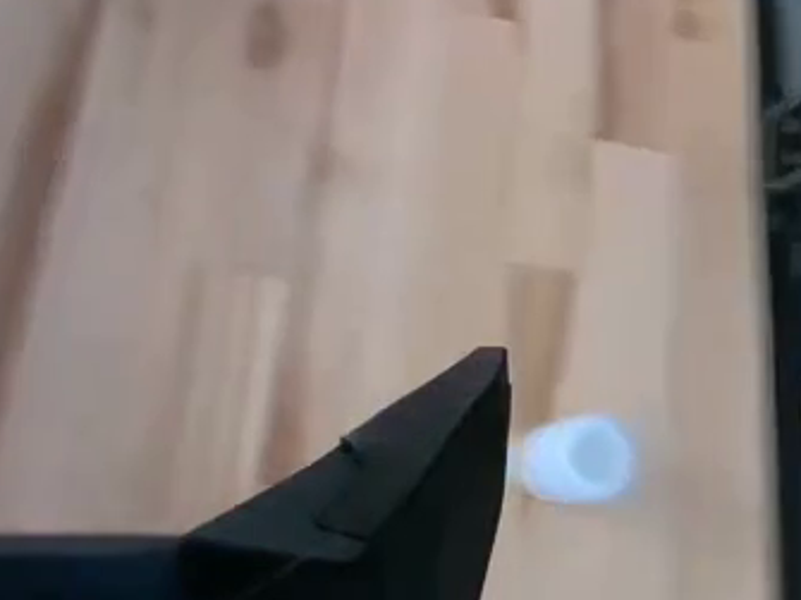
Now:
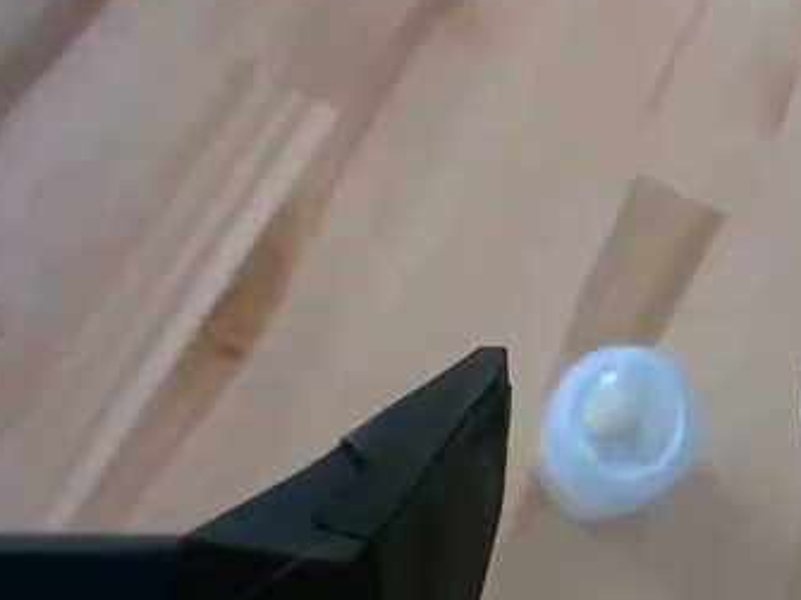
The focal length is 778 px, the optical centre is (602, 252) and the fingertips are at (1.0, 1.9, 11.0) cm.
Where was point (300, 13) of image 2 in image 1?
[215, 206]
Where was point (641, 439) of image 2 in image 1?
[598, 449]
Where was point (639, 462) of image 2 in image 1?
[600, 464]
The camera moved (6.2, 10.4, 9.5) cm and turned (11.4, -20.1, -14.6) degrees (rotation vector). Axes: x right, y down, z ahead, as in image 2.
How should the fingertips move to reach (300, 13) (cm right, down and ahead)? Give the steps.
Same point in image 1: (215, 206)
Lens distortion: small
Without the rotation = (215, 206) rotated by (-11.4, 20.1, 14.6) degrees = (516, 304)
Parallax in y = 304 - 13 = 291 px
Pixels from centre = 304 - 252 = 52 px
Depth = (focal length × move down - pixels from centre × move ahead) / parallax = (778 × 10.4 - 52 × 9.5) / 291 = (8091.2 - 494) / 291 = 7597.2 / 291 = 26.1 cm
Right of the camera = (x - centre x) × depth / focal length = (300 - 602) × 26.1 / 778 = -10.1 cm
Down from the camera = (y - centre y) × depth / focal length = (13 - 252) × 26.1 / 778 = -8.0 cm
Offset = (right, down, depth) - fingertips = (-10.1, -8.0, 26.1) - (1.0, 1.9, 11.0) = (-11.1, -9.9, 15.1) cm
Is that point where the fingertips would close? no
